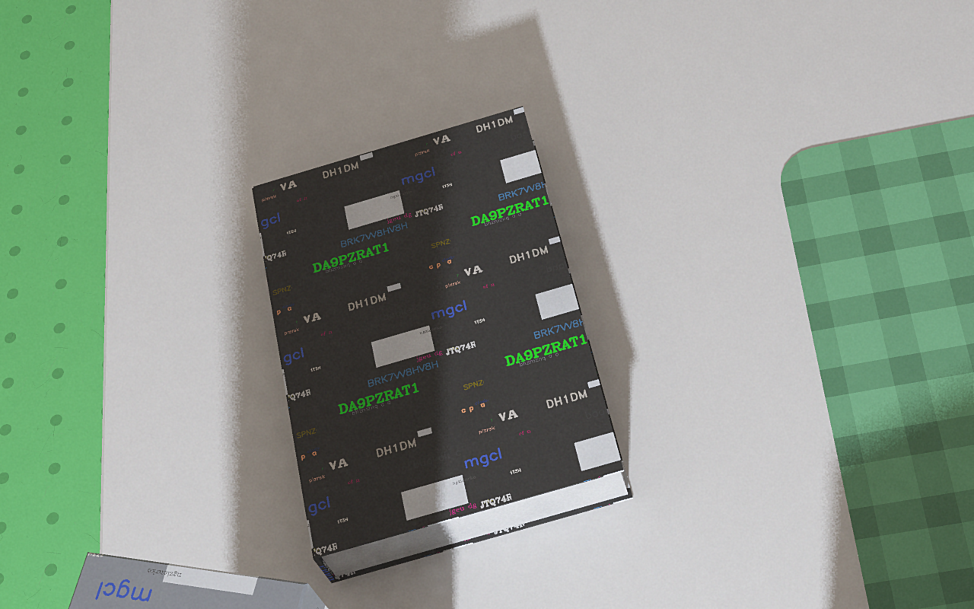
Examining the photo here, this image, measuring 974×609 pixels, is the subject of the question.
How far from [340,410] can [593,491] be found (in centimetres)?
11.1

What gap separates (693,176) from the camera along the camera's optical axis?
2.608ft

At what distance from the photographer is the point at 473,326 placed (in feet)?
2.452

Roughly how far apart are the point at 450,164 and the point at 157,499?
0.193 m

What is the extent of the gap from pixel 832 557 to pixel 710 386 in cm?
9.0

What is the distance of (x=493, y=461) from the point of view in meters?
0.714

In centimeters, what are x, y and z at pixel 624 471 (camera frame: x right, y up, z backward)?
(5.6, -6.8, -72.9)

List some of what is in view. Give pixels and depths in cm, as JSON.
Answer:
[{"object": "book", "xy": [433, 349], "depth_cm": 74.6}]

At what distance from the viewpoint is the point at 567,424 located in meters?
0.715

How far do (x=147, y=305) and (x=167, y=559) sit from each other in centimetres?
12.8

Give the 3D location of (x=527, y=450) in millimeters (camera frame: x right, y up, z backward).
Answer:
(16, -58, -713)

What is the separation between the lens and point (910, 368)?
726 mm

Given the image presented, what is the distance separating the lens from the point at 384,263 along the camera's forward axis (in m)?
0.773

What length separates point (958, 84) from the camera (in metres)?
0.790

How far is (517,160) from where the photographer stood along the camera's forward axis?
0.786 m

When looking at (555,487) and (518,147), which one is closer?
(555,487)

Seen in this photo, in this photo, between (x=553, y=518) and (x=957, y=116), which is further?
(x=957, y=116)

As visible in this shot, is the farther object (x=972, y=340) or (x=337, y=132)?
(x=337, y=132)
